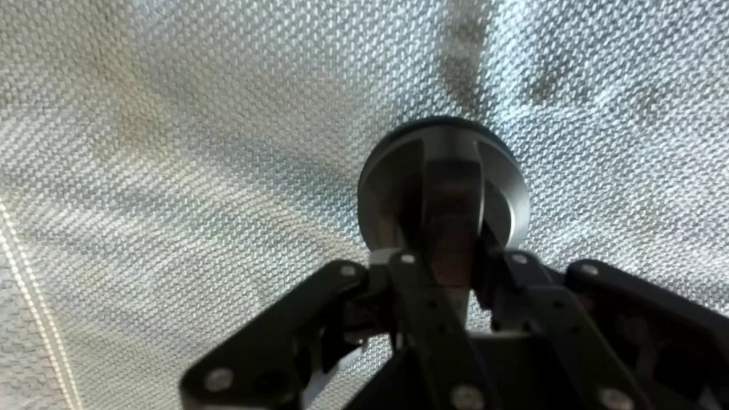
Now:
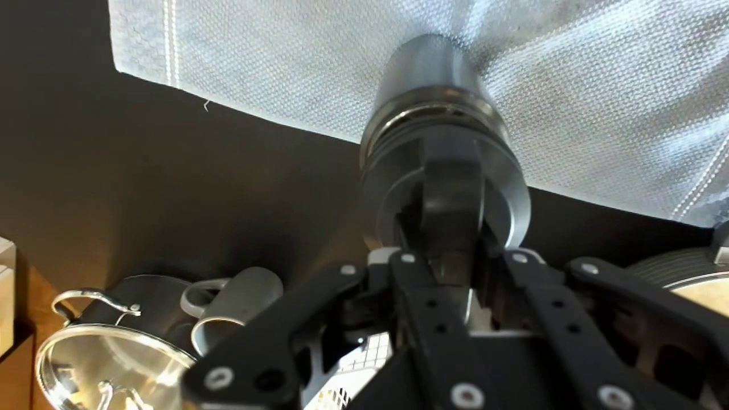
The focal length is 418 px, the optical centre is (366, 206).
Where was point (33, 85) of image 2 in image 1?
out of view
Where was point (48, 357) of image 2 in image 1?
out of view
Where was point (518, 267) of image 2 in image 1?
on the gripper
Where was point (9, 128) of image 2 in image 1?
out of view
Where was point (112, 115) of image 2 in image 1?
out of view
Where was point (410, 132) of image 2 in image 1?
moved
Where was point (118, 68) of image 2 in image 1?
out of view
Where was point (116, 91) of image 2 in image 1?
out of view
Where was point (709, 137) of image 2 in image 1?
out of view
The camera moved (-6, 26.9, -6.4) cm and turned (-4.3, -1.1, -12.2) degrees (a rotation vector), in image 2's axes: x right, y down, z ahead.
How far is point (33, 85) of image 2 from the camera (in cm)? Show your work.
Same point in image 1: out of view, so can't triangulate
Estimated depth ≈ 45.3 cm
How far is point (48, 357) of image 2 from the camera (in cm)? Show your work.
Same point in image 1: out of view, so can't triangulate
Estimated depth ≈ 50.4 cm
